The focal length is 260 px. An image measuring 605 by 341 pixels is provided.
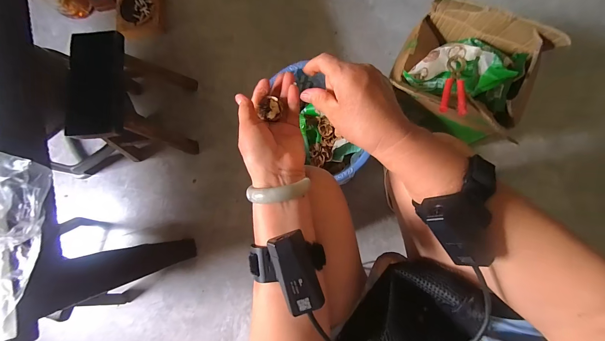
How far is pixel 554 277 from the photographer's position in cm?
21.8

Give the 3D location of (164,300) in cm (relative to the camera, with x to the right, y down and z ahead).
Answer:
(-44.6, 42.1, 85.1)

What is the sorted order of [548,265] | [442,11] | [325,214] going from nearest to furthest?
1. [548,265]
2. [325,214]
3. [442,11]

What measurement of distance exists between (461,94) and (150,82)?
0.89 m

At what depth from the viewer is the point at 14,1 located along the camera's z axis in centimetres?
49.7

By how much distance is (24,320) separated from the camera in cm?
35.0

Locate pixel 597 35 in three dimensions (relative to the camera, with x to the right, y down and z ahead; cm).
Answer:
(82.2, -37.4, 73.0)

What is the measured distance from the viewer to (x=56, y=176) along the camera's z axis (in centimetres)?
88.9

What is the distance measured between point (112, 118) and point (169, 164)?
0.818 feet

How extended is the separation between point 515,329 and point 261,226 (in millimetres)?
298

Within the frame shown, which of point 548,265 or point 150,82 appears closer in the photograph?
point 548,265

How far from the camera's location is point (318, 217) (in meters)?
0.31

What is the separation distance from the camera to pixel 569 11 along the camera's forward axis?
2.578ft

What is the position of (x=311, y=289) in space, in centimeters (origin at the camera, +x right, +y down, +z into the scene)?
(0.7, 10.4, 22.8)

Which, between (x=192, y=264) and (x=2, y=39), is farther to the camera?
(x=192, y=264)

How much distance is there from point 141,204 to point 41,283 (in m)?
0.58

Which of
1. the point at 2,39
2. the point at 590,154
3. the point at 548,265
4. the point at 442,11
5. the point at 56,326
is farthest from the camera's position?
the point at 56,326

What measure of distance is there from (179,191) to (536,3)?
1.29m

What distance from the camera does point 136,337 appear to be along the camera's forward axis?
0.85 m

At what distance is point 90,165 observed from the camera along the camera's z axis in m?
0.89

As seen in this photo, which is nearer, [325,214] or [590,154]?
[325,214]

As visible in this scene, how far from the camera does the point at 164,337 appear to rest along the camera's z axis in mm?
844

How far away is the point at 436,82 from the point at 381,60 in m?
0.35
